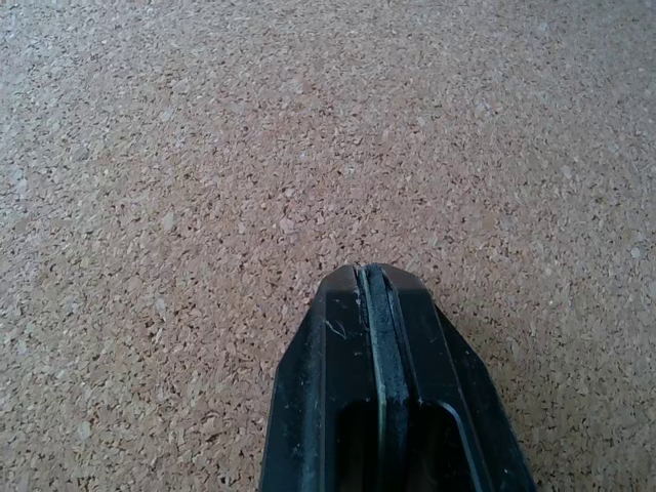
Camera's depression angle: 65°
